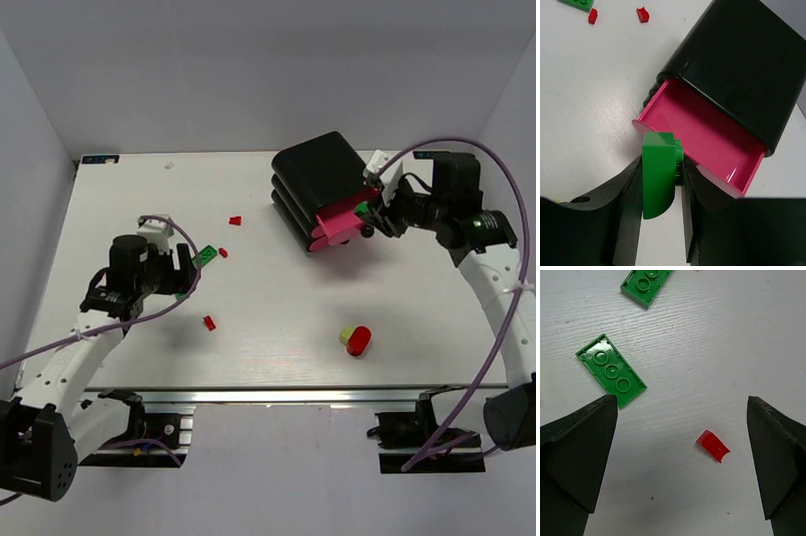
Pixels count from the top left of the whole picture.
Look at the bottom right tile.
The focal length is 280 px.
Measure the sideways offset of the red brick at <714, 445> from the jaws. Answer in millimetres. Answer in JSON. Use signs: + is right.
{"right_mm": 28}
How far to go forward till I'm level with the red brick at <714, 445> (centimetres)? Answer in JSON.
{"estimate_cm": 3.2}
